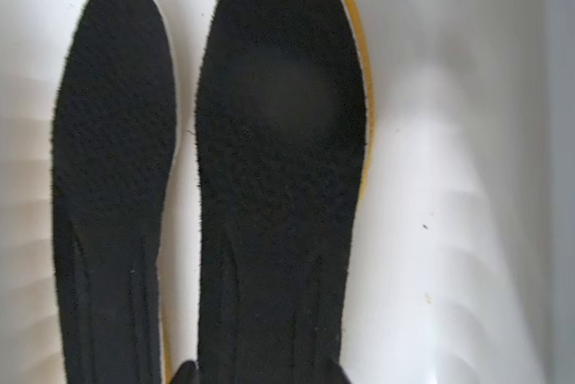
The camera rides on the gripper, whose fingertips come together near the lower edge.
Q1. in gripper frame, up/down to the black insole @ x=281, y=94?
A1. 50 millimeters up.

Q2. Please estimate how far the black insole @ x=281, y=94 lies ahead of the gripper tips along its pointing axis.
A2. Approximately 82 millimeters.

Q3. lateral offset of the black insole @ x=281, y=94 from the end effector's fingertips.
A3. 6 millimeters right.

